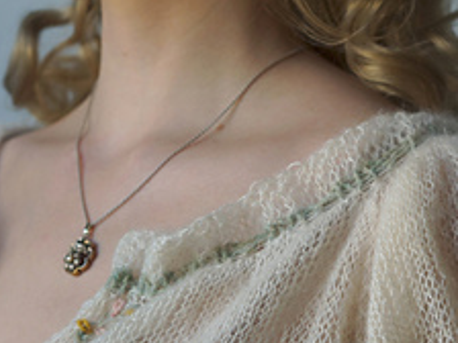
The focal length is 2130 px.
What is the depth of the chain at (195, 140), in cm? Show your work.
Endpoints: (81, 233), (300, 49)
Physical span ~ 13.2 cm
Apparent span = sqrt((300 - 81)**2 + (233 - 49)**2) = 286 px
Depth = focal length * physical span / apparent span = 2130 * 13.2 / 286 = 98.3 cm
